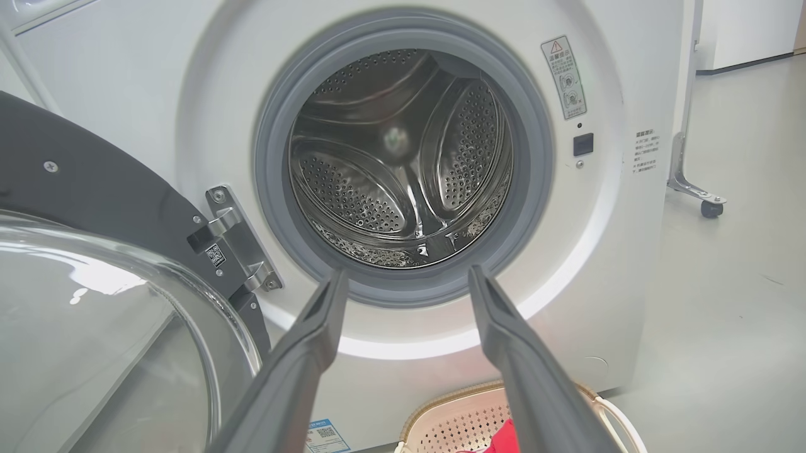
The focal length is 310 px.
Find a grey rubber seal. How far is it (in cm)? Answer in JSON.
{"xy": [385, 30], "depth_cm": 25.9}
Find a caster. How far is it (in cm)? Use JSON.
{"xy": [712, 209], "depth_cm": 82.1}
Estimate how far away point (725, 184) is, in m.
0.947
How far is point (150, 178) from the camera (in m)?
0.233
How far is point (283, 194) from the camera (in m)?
0.314
